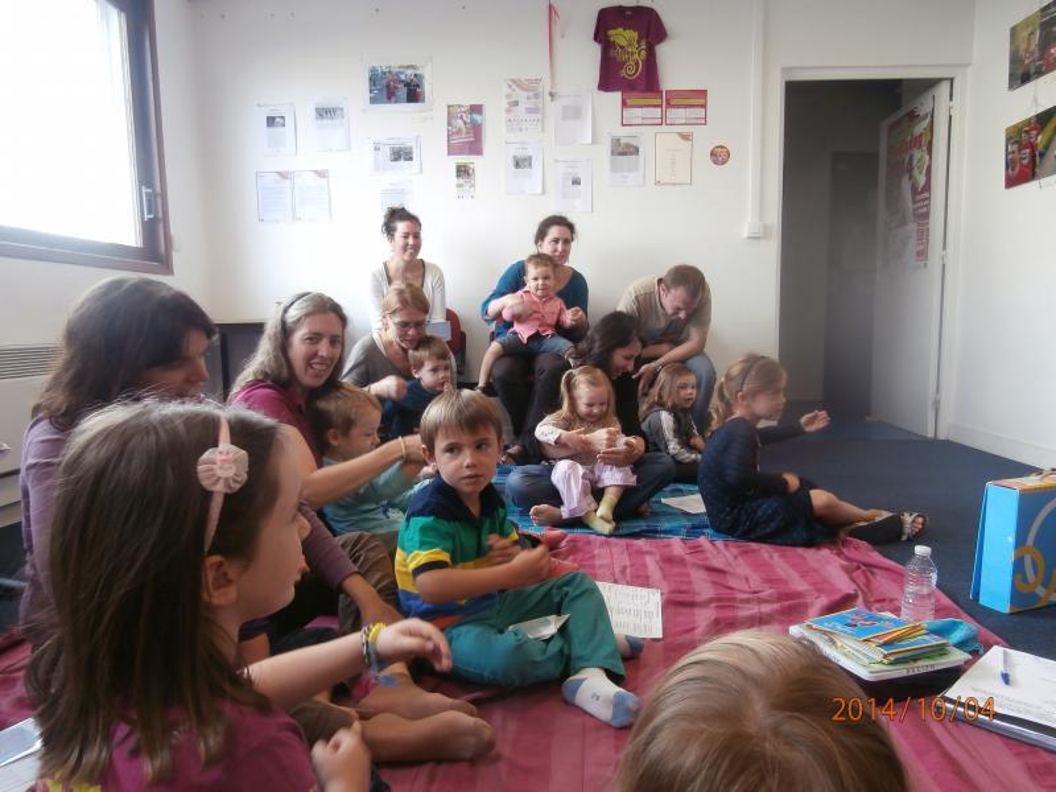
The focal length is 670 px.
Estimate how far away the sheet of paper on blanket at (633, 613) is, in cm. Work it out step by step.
Edge pixels: (600, 592), (661, 593)
Real span ≈ 15.9 cm
Span in the image = √((661 − 600)² + (593 − 592)²) = 61 px
Depth = focal length × real span ÷ span in the image = 670 × 15.9 ÷ 61 = 174.6 cm
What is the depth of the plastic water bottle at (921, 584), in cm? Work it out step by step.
Edge pixels: (922, 545), (917, 623)
Real span ≈ 20.3 cm
Span in the image = √((922 − 917)² + (623 − 545)²) = 78 px
Depth = focal length × real span ÷ span in the image = 670 × 20.3 ÷ 78 = 174.4 cm
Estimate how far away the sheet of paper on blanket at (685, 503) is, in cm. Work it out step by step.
Edge pixels: (661, 503), (702, 499)
Real span ≈ 17.1 cm
Span in the image = √((702 − 661)² + (503 − 499)²) = 41 px
Depth = focal length × real span ÷ span in the image = 670 × 17.1 ÷ 41 = 279.4 cm
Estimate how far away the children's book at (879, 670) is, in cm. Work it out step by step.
Edge pixels: (788, 631), (969, 660)
Real span ≈ 35.1 cm
Span in the image = √((969 − 788)² + (660 − 631)²) = 183 px
Depth = focal length × real span ÷ span in the image = 670 × 35.1 ÷ 183 = 128.5 cm
